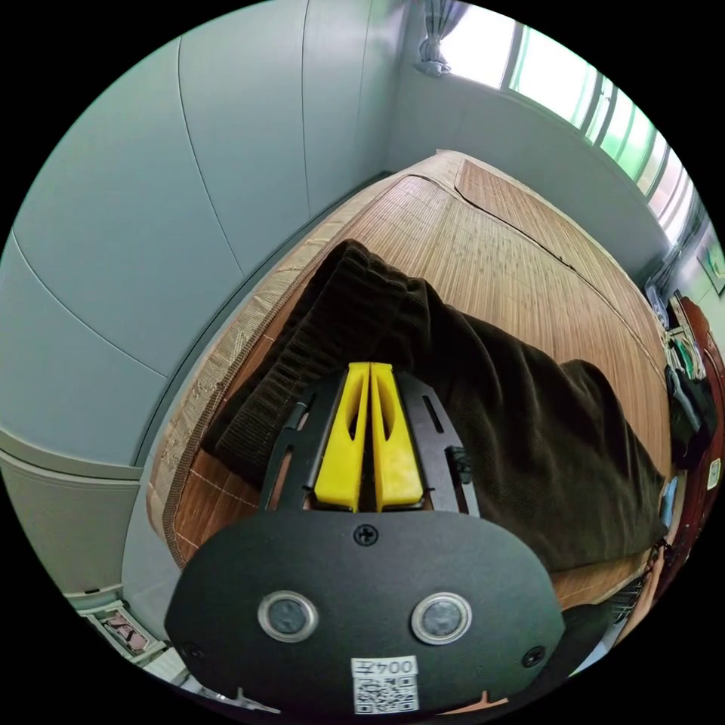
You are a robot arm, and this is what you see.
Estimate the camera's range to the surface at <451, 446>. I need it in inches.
Roughly 3.0 inches.
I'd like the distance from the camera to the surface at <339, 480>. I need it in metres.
Roughly 0.065 metres.
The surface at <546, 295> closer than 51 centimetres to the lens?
Yes.
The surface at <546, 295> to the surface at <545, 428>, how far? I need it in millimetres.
Roughly 290 millimetres.
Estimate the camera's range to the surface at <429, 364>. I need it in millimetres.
Roughly 186 millimetres.
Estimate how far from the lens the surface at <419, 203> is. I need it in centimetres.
Roughly 33.2 centimetres.
